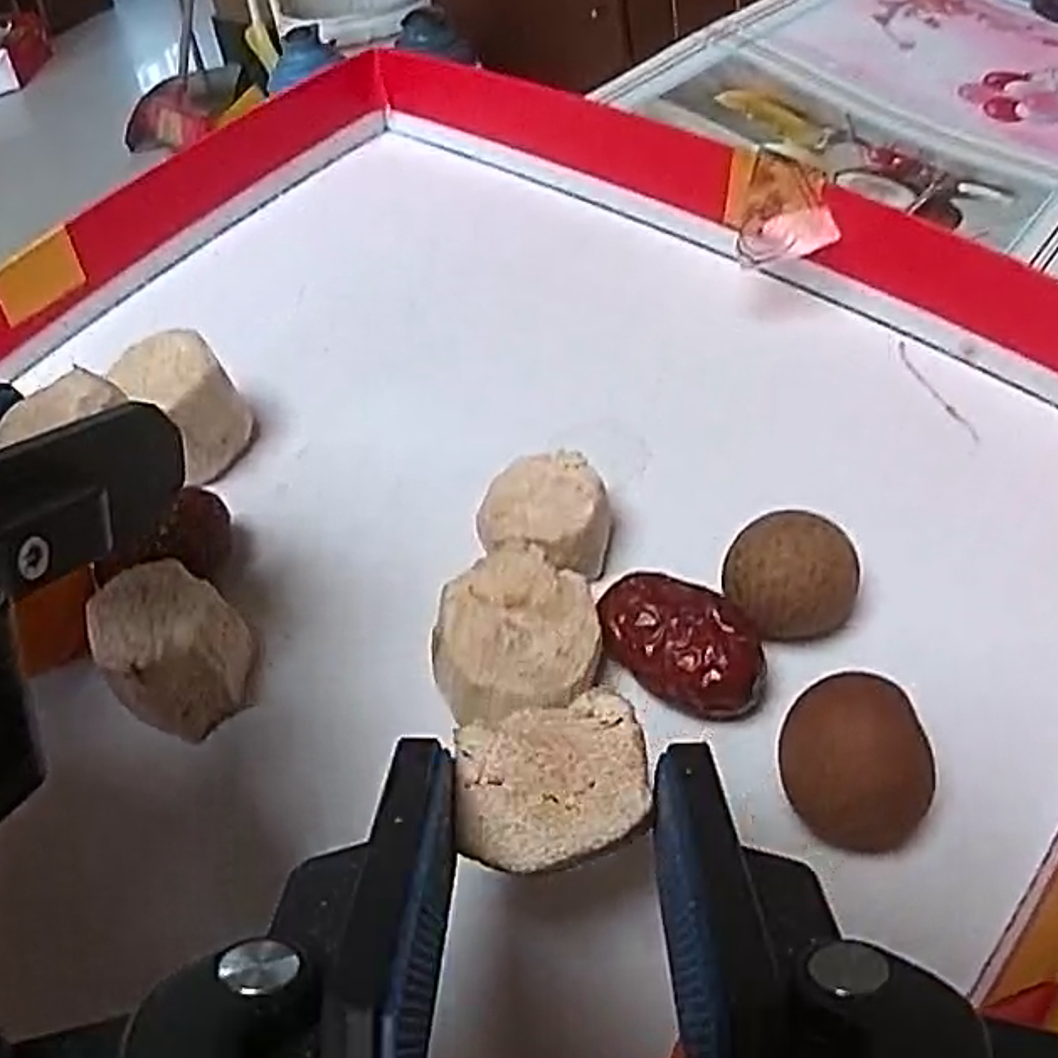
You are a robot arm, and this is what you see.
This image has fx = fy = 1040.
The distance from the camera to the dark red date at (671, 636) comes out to 16.0 cm.
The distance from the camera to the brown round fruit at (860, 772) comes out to 14.0 cm.
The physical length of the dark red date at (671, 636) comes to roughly 2.9 cm.
